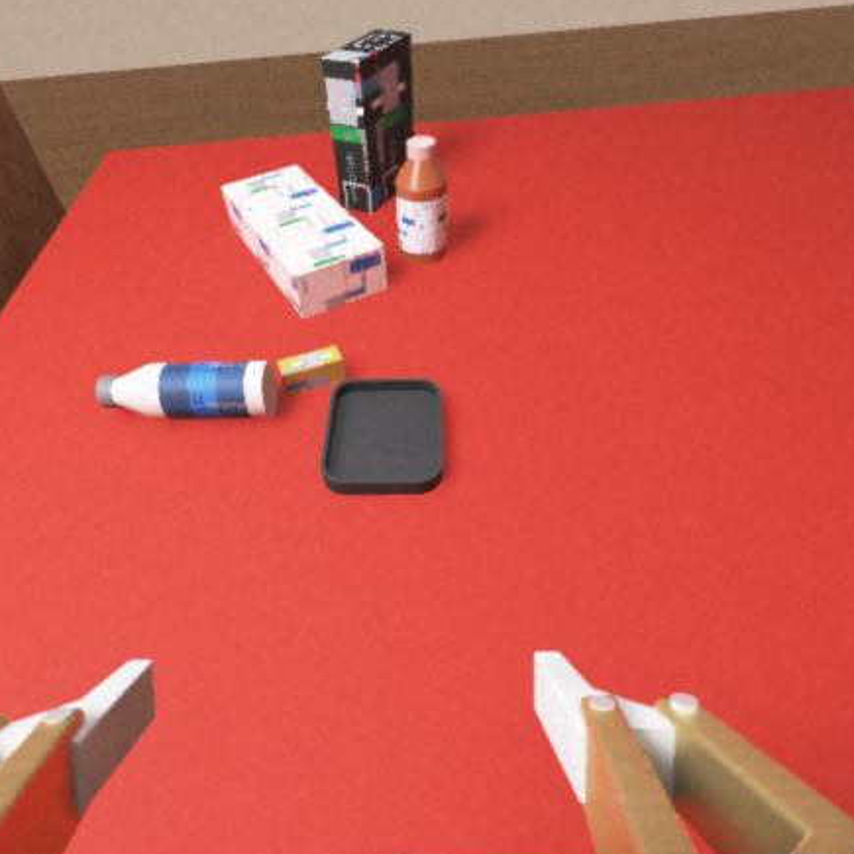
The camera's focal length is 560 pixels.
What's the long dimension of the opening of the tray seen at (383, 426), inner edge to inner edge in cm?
11.4 cm.
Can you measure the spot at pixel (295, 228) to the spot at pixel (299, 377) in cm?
22.0 cm.
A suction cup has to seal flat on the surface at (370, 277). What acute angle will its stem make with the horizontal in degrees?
0 degrees.
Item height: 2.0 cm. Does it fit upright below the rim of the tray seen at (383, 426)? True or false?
False.
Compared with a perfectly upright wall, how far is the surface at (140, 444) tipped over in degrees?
90 degrees.
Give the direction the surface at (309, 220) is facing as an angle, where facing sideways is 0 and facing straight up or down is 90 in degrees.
90 degrees.
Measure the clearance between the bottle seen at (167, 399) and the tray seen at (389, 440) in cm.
5.4 cm.
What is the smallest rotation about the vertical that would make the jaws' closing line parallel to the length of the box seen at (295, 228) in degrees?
62 degrees.
